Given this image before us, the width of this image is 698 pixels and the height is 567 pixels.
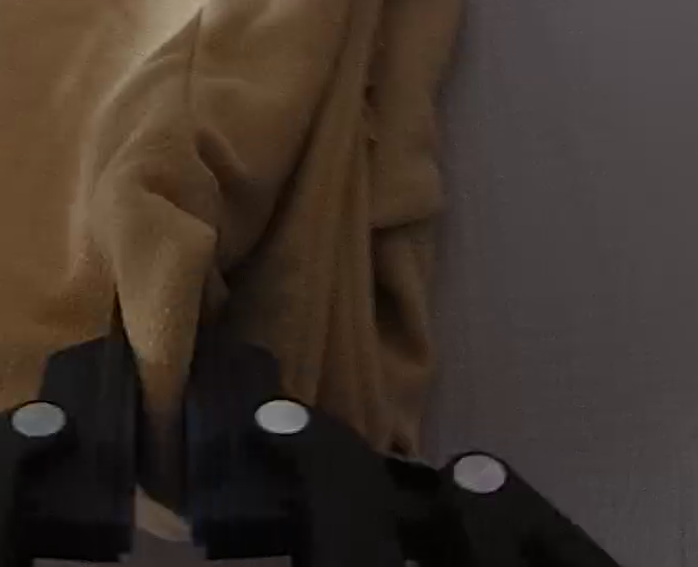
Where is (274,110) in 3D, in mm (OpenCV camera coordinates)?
(-16, -38, 136)

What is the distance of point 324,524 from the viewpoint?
7.3 centimetres

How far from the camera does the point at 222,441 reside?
8.4cm

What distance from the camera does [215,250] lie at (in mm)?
123

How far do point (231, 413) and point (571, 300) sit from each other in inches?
3.85

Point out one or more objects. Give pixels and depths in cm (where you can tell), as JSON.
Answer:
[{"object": "sheet", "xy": [682, 188], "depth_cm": 15.2}, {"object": "garment", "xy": [81, 126]}]

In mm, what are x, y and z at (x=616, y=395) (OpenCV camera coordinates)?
(64, 28, 141)

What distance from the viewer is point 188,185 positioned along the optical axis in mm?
121

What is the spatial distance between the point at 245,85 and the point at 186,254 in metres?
0.050

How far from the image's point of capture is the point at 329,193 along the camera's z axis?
0.454 ft

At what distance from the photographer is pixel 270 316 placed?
131 mm

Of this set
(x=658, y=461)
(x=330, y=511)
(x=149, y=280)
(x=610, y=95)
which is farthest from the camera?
(x=610, y=95)

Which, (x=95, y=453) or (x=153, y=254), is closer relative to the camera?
(x=95, y=453)

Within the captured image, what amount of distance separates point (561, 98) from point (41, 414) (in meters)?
0.157

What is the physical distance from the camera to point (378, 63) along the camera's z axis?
6.66 inches

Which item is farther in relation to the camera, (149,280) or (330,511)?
(149,280)

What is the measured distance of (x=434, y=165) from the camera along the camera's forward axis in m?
0.166
